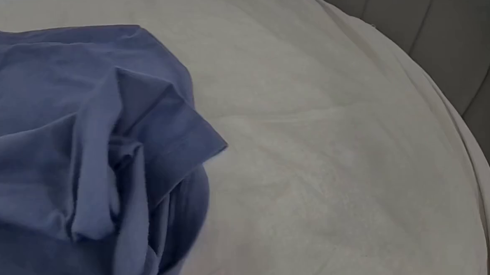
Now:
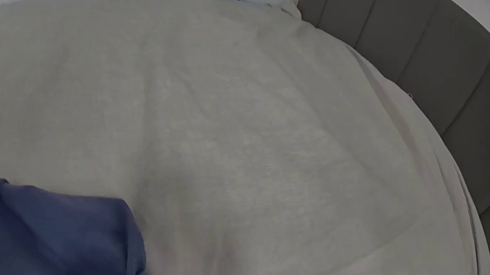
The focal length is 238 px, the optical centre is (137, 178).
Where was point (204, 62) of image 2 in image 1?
[176, 8]
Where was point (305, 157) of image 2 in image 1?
[259, 50]
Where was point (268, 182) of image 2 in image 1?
[227, 60]
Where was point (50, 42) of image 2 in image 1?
[51, 12]
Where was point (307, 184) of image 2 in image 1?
[261, 62]
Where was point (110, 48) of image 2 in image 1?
[101, 9]
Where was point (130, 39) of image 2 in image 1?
[117, 2]
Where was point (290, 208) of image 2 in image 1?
[247, 73]
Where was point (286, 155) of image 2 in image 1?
[242, 48]
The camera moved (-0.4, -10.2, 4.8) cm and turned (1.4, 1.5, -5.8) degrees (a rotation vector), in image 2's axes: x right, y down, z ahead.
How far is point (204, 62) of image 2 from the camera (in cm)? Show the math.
Match in image 1: (176, 8)
Lens distortion: too large to triangulate
Estimated depth ≈ 25.4 cm
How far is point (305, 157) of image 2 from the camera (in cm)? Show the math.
Match in image 1: (259, 50)
Lens distortion: too large to triangulate
Estimated depth ≈ 17.0 cm
